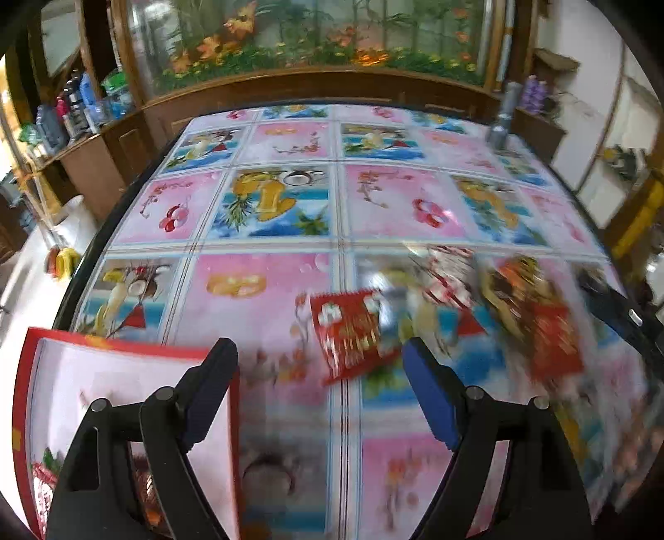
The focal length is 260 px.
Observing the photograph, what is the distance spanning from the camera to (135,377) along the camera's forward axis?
14.8 cm

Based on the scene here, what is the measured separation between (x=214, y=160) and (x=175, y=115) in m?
1.012

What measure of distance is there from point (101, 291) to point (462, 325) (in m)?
0.363

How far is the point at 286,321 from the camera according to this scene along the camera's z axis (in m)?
0.191

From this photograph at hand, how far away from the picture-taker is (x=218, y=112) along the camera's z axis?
0.444 metres

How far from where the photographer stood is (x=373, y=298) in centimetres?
18.6

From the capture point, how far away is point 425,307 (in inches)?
7.65

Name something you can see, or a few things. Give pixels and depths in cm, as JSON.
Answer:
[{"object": "patterned table", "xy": [266, 324], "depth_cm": 19.0}, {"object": "red packet", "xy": [349, 332], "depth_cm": 16.4}]

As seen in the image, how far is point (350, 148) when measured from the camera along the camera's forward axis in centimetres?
34.1

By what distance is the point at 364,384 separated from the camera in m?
0.162

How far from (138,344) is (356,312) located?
0.523 feet

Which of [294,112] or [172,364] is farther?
[294,112]

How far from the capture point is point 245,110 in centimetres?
43.6

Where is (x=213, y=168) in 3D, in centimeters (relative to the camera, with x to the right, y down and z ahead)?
(-15.2, -14.8, 32.3)

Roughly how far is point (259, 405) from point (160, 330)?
10.9cm

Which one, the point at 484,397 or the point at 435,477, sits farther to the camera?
the point at 435,477

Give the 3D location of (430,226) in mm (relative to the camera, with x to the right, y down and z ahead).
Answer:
(116, -48, 247)

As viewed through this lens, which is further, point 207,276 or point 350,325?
point 207,276
